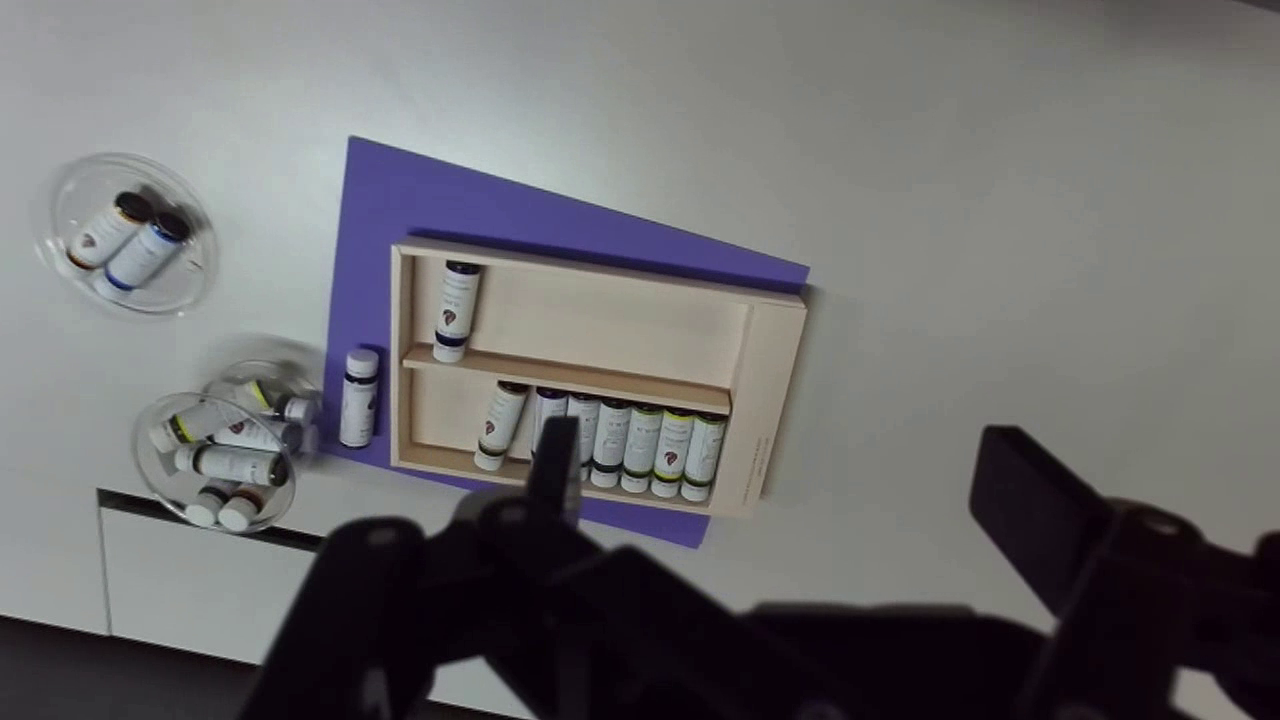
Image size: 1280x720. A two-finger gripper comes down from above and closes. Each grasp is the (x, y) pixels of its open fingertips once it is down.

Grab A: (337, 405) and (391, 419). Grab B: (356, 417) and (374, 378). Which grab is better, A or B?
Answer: A

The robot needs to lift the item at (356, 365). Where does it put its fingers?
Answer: [[340, 396], [390, 400]]

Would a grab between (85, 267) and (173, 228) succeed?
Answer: No

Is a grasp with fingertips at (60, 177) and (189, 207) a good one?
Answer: No

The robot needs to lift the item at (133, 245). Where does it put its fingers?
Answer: [[89, 208], [170, 283]]

